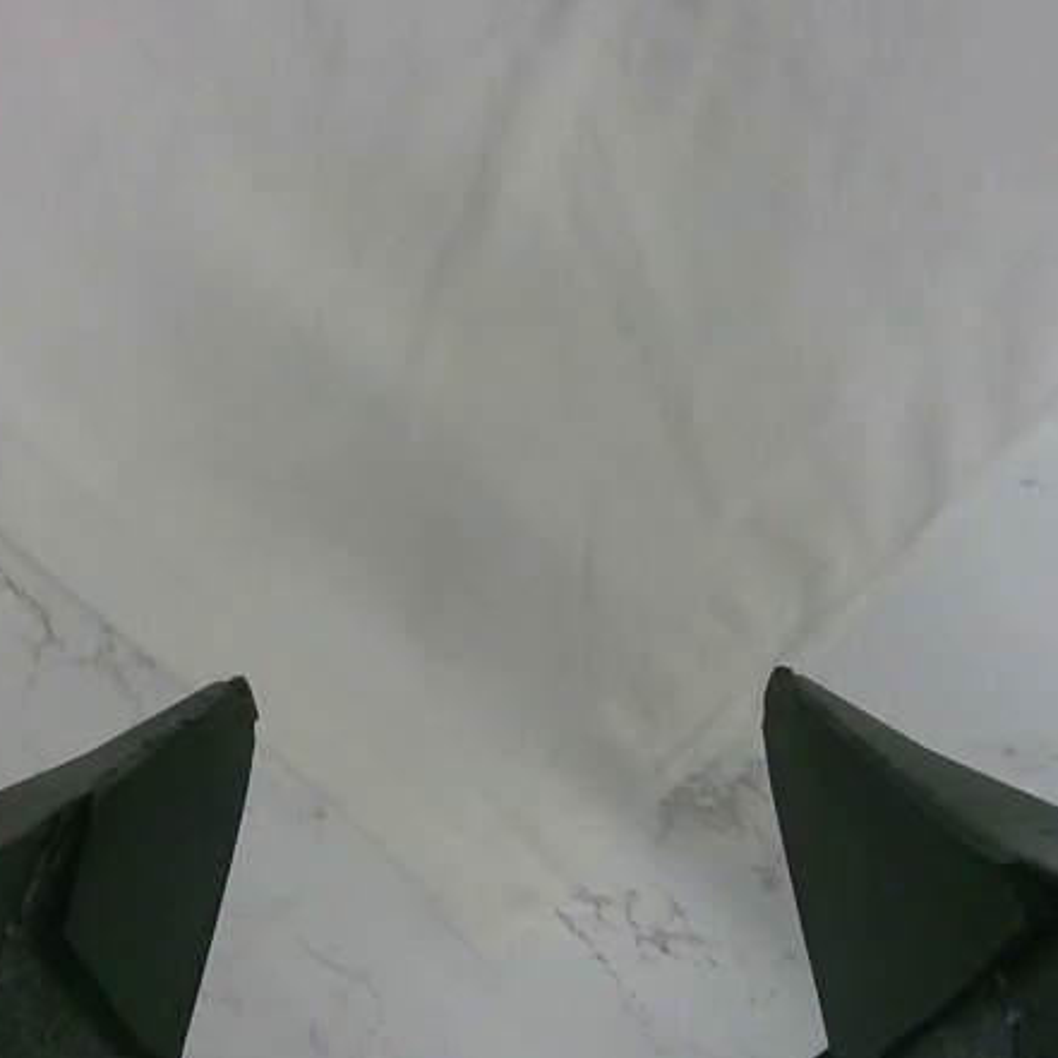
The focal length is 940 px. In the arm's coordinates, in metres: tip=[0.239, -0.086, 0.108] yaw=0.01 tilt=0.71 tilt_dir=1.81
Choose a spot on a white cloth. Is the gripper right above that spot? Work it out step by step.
White cloth: at (466, 370)
Spot straight below the gripper: (582, 580)
Offset right in the picture ≈ -0.029 m
Offset up in the picture ≈ 0.053 m
Picture right, in the arm's axes = (cos(yaw), sin(yaw)) = (cos(0.01), sin(0.01)) = (1.000, 0.010)
Picture up, in the arm's axes = (-sin(yaw), cos(yaw)) = (-0.010, 1.000)
Move = offset right * picture right + offset up * picture up = -0.029 * (1.000, 0.010) + 0.053 * (-0.010, 1.000) = (-0.030, 0.053) m
New position = tip + move = (0.239, -0.086) + (-0.030, 0.053) = (0.209, -0.033) m
Distance to move = sqrt((-0.030)^2 + 0.053^2) = 0.061 m
Lined up (within 0.02 m)? 0.061 >= 0.02, so no
